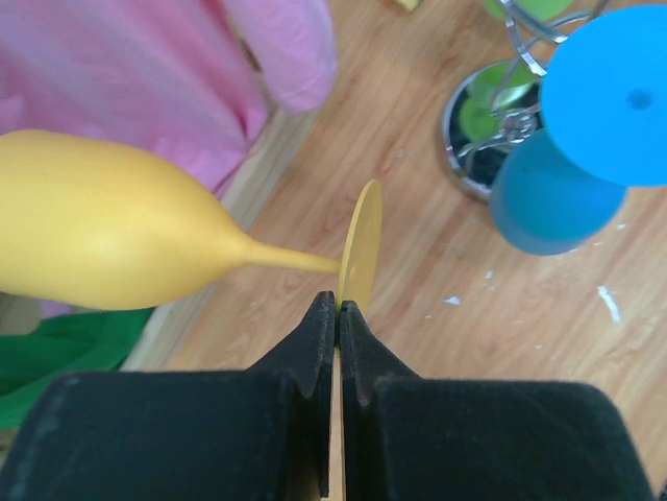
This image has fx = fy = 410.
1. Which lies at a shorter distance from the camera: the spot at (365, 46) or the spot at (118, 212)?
The spot at (118, 212).
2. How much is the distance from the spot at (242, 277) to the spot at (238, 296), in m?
0.022 meters.
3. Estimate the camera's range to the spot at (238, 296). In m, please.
0.445 meters.
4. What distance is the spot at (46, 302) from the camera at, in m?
0.474 meters.
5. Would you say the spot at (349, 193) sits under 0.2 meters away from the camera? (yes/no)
No.
